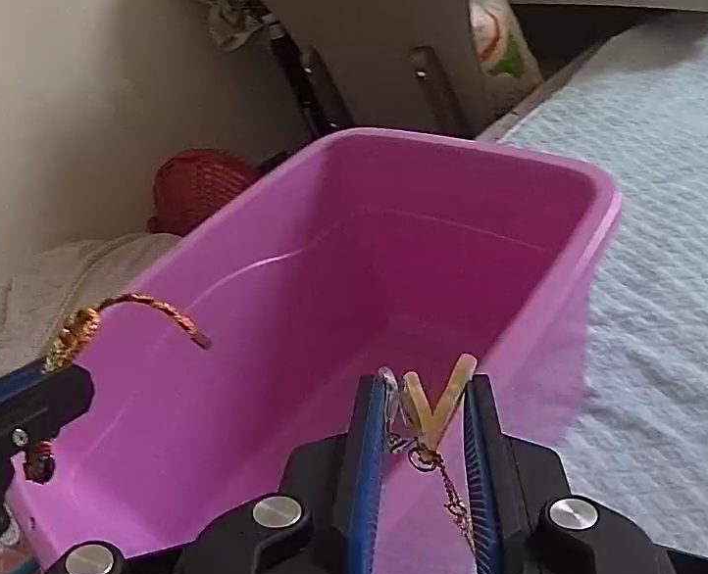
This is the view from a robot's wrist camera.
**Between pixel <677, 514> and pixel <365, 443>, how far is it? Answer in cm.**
33.9 cm

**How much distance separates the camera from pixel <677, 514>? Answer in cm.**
33.5 cm

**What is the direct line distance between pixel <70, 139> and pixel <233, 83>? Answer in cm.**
40.9 cm

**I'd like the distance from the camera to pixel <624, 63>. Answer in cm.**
81.8 cm

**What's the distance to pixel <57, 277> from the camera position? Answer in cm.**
99.0 cm

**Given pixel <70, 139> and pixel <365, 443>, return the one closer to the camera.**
pixel <365, 443>

